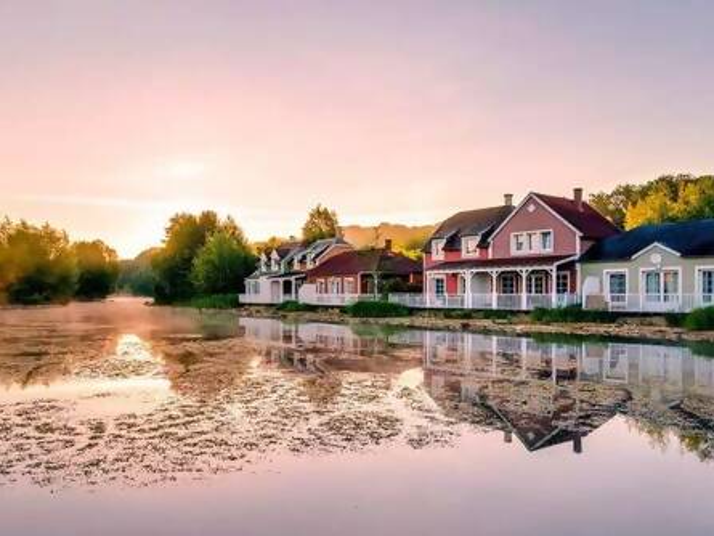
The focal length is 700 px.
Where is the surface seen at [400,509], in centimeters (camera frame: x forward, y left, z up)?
(761, -46, -260)

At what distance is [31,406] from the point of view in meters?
13.1

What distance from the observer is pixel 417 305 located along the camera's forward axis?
1712 inches

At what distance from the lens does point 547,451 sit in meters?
10.1

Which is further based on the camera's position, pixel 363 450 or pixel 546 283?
pixel 546 283

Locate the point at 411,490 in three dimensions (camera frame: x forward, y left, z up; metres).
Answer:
(8.23, -0.63, -2.59)

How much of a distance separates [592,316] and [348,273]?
24.2 metres

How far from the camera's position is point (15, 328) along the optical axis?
131 feet

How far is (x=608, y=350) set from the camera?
77.6ft

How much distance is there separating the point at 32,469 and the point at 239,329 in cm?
2898

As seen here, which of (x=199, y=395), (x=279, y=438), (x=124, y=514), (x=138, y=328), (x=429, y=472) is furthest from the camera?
(x=138, y=328)

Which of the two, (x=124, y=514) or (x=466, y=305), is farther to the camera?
(x=466, y=305)

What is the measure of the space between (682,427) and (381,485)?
5.87 meters

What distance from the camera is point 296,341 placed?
29.5m

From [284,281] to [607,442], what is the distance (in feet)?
191

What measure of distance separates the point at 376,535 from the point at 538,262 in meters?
33.6

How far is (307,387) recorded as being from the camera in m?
15.9

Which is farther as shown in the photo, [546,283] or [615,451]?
[546,283]

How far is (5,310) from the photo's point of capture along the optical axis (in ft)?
247

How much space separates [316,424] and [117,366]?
1009 centimetres

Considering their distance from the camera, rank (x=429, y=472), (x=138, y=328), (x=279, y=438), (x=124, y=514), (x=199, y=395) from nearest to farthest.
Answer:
(x=124, y=514)
(x=429, y=472)
(x=279, y=438)
(x=199, y=395)
(x=138, y=328)

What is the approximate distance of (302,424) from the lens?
1174 cm

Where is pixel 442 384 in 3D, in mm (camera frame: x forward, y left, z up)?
(16275, -1947, -2673)
